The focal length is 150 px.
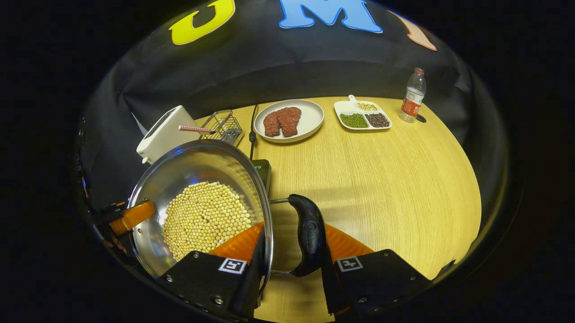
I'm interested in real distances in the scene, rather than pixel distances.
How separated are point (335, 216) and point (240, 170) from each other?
0.194 metres

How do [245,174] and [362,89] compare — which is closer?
[245,174]

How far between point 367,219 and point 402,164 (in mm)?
175

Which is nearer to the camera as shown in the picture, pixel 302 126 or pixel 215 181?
pixel 215 181

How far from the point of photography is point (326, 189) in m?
0.283

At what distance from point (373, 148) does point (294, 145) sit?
0.679 ft

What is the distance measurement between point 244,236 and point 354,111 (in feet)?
1.494

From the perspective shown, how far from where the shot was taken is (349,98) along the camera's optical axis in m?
0.433

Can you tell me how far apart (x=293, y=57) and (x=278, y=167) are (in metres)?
0.410

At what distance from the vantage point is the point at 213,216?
7.10 inches

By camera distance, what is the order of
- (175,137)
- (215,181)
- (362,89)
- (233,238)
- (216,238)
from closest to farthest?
(233,238) → (216,238) → (215,181) → (175,137) → (362,89)

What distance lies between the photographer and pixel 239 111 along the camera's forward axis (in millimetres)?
527

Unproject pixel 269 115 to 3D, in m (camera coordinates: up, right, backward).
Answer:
(0.183, -0.061, -0.436)

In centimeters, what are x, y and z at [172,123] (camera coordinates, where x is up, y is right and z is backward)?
(14.4, -35.3, -31.4)

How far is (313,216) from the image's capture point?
4.43 inches

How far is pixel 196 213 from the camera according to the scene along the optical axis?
0.607 ft

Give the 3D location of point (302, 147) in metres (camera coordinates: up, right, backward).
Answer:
(0.050, 0.036, -0.364)

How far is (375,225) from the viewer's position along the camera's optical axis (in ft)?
0.693

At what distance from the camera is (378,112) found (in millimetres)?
368

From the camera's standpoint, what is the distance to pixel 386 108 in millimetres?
395

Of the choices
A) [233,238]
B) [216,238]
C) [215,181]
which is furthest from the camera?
[215,181]

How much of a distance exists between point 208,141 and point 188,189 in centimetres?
11.7

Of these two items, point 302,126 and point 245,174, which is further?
point 302,126
